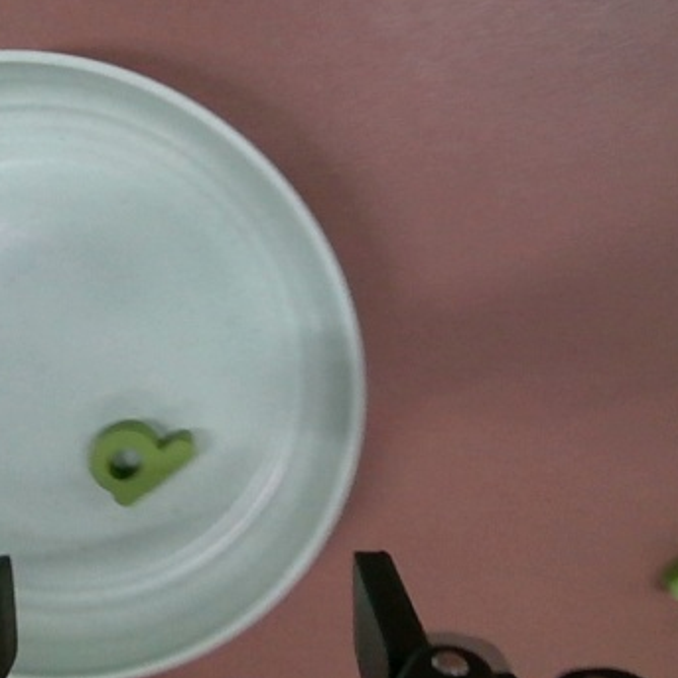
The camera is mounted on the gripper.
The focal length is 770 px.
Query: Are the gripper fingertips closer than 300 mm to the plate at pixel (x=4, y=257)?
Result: yes
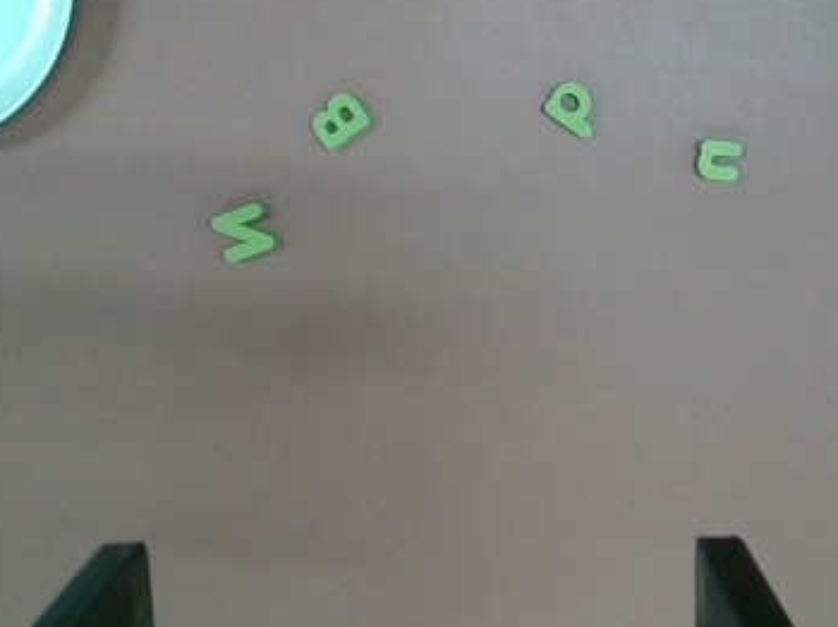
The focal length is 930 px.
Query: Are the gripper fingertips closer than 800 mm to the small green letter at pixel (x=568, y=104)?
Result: yes
